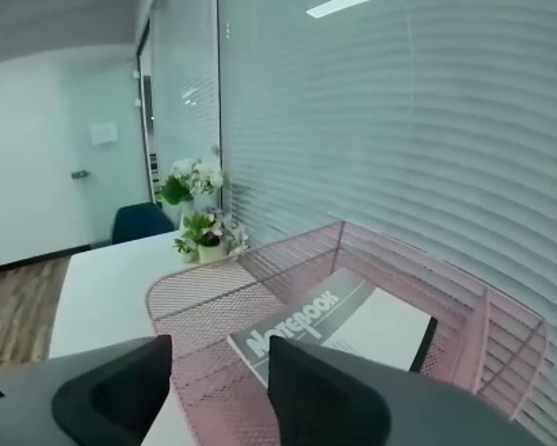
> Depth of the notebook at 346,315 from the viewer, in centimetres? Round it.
Approximately 21 centimetres.
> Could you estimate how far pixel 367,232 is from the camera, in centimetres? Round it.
34 centimetres or so.
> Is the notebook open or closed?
Closed
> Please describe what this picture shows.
A robot's gripper is positioned before a pink mesh basket holding a grey and white notebook, with a white table, flowers and a dark chair beyond it, beside a wall of glass and blinds.
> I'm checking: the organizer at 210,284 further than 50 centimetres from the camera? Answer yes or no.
no
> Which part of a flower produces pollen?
The anther
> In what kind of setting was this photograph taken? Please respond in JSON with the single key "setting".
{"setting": "indoor office"}
